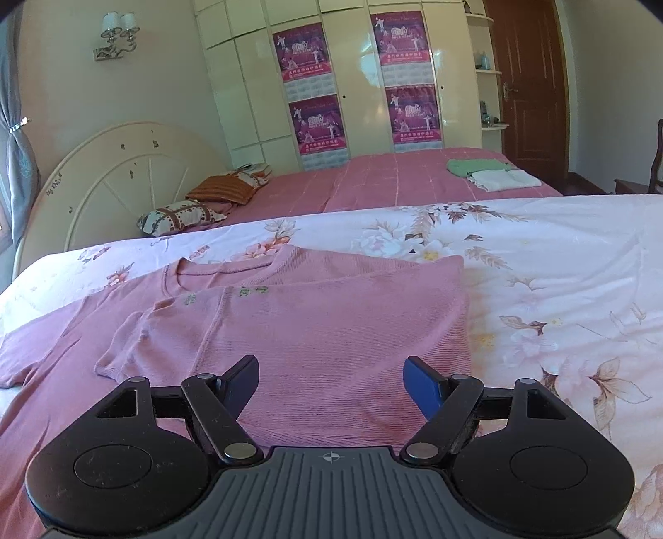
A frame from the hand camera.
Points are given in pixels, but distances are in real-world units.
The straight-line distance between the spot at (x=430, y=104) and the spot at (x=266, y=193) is 141.1 cm.
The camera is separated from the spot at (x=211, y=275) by 37.2 cm.
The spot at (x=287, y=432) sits 17.7 cm from the camera.
